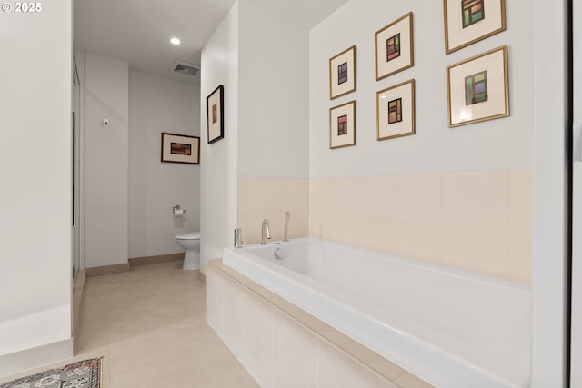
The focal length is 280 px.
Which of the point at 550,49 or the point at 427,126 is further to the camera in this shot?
the point at 427,126

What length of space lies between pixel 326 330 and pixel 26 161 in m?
1.82

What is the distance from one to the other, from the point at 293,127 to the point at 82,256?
109 inches

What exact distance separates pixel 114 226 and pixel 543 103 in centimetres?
388

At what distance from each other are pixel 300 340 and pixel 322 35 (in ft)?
8.05

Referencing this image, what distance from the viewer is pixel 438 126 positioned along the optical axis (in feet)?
5.43

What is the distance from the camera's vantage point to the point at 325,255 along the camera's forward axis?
222cm

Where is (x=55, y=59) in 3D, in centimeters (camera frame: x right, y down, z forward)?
(-136, -78, 162)

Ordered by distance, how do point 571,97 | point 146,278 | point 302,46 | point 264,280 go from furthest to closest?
point 146,278 > point 302,46 > point 264,280 > point 571,97

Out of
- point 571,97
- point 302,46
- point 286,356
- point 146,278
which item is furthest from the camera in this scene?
point 146,278

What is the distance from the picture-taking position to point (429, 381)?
2.51ft

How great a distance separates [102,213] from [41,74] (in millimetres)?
2077

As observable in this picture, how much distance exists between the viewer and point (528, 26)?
4.24ft

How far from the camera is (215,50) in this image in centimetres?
270

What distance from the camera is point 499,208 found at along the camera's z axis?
140cm

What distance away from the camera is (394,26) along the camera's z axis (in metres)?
1.87

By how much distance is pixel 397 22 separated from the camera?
1846 millimetres

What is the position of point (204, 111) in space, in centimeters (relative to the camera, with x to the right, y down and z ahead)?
(-92, -88, 297)

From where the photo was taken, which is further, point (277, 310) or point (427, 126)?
point (427, 126)

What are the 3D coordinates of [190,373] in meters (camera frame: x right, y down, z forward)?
(-0.54, 0.96, 1.50)

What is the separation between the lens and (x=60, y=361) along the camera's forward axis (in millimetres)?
1604

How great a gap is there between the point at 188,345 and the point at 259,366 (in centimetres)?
63

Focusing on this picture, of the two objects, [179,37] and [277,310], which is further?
[179,37]
